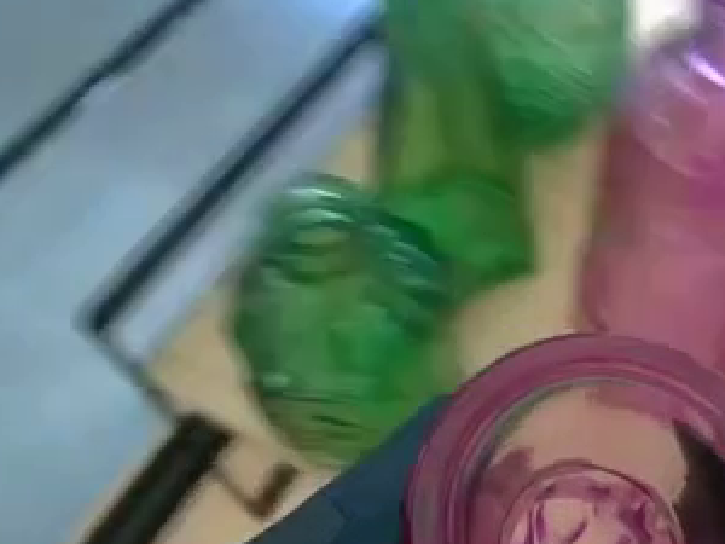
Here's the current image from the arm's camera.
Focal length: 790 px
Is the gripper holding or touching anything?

It isn't clear, though a round pink see-through item is very close to the camera at the lower right, next to a dark blue-grey part.

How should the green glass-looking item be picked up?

Gently, with a light, steady grip.

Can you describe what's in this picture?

A blurry close view shows shiny green and pink see-through glass-like items on a light tan surface, with a pale blue area and dark lines to the left.

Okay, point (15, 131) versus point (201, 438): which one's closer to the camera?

Point (201, 438)

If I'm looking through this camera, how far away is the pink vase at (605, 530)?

About 7.1 cm

